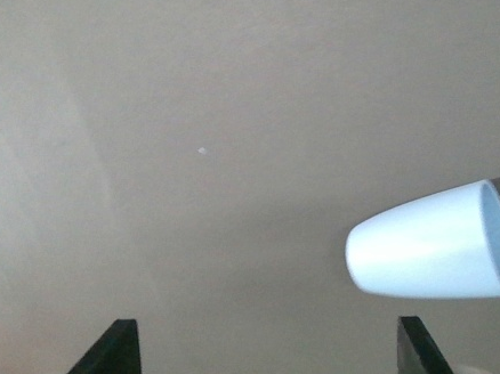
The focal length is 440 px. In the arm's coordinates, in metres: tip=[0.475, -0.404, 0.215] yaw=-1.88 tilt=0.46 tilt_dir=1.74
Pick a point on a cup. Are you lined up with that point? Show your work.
Cup: at (440, 245)
Going straight down, the gripper lands at: (393, 182)
Error right in the image ~ 0.045 m
Error up in the image ~ -0.017 m
Image right, in the arm's axes = (cos(yaw), sin(yaw)) = (cos(-1.88), sin(-1.88)) = (-0.304, -0.953)
Image up, in the arm's axes = (-sin(yaw), cos(yaw)) = (0.953, -0.304)
Move = error right * image right + error up * image up = 0.045 * (-0.304, -0.953) + (-0.017) * (0.953, -0.304) = (-0.030, -0.038) m
New position = tip + move = (0.475, -0.404) + (-0.030, -0.038) = (0.445, -0.442) m
Distance to move = sqrt((-0.030)**2 + (-0.038)**2) = 0.048 m
Lined up (within 0.02 m)? 0.048 >= 0.02, so no
